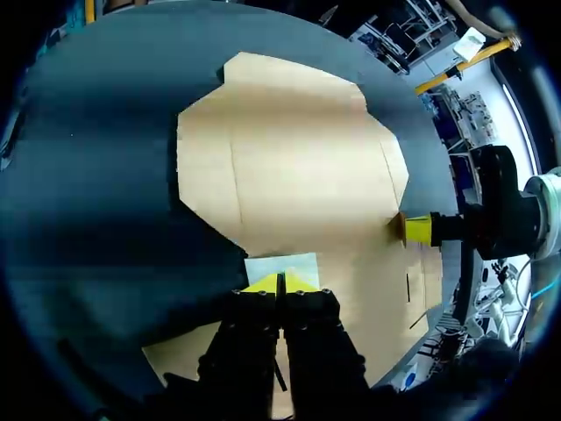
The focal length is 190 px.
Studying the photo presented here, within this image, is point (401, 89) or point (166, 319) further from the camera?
point (401, 89)

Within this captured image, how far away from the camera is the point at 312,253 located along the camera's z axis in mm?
133

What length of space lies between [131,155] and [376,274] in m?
0.23

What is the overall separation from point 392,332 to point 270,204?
0.735ft

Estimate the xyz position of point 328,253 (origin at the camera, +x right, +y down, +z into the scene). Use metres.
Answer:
(0.036, 0.037, 0.140)

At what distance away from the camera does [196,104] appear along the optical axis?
0.11 m

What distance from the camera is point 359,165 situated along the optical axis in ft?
0.57

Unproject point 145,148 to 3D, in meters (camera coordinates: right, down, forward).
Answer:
(-0.093, -0.039, 0.097)

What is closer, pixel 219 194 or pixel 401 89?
pixel 219 194

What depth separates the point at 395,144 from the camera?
215 mm

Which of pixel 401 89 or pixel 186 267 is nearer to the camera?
pixel 186 267

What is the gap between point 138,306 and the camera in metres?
0.08

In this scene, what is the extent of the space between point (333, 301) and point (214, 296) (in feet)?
0.24

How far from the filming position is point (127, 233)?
0.08 metres

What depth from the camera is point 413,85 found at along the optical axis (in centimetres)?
256.4

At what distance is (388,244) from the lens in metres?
0.18

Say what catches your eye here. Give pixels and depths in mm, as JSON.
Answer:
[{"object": "box", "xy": [289, 167], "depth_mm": 136}]

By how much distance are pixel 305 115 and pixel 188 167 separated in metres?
0.11
